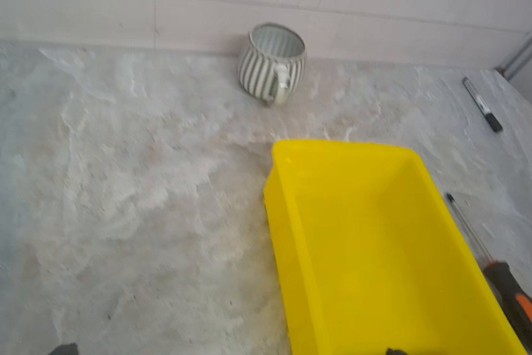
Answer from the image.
The bin at <288, 249> lies to the gripper's right.
For the fingertips to be even with the bin at <288, 249>, the arm must advance 16.0 cm.
